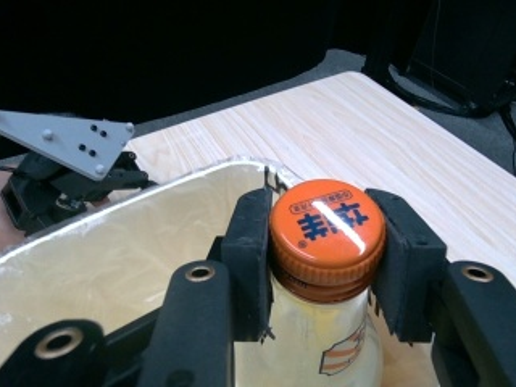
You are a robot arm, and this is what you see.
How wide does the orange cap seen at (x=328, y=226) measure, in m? roughly 0.025 m
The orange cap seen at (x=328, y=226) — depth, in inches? roughly 3.2 in
